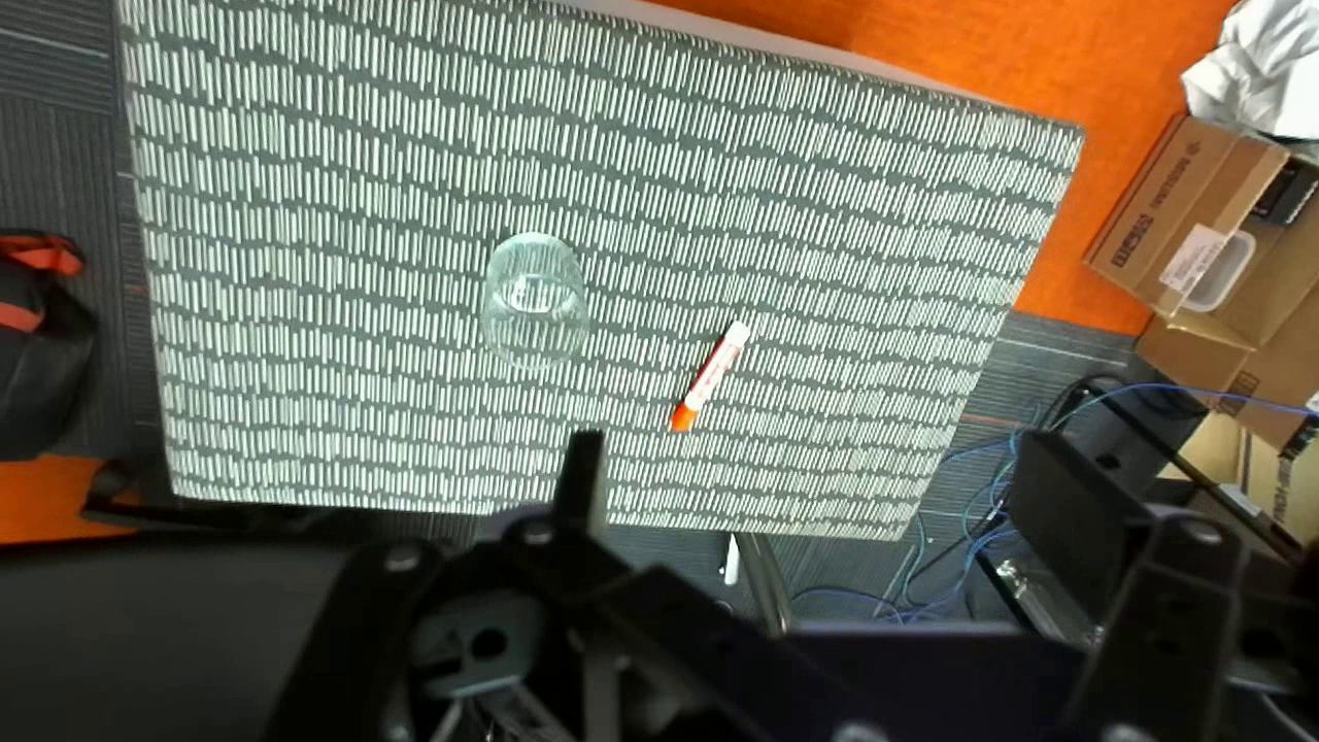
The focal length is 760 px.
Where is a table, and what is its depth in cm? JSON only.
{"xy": [310, 412], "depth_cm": 67.0}
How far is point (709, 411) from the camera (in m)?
0.738
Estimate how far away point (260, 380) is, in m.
0.648
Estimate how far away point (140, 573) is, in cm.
84.3
